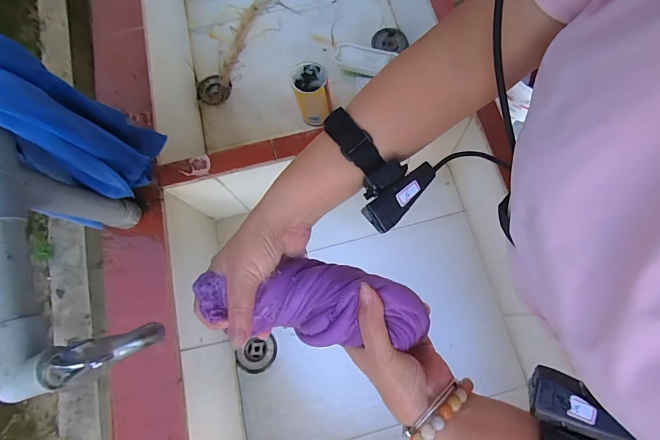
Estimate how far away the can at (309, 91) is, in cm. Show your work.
Edges: (306, 62), (318, 128)
Real span ≈ 12.6 cm
Span in the image = sqrt((318 - 306)^2 + (128 - 62)^2) = 67 px
Focal length ≈ 370 px
Depth = focal length * real span / span in the image = 370 * 12.6 / 67 = 69.6 cm
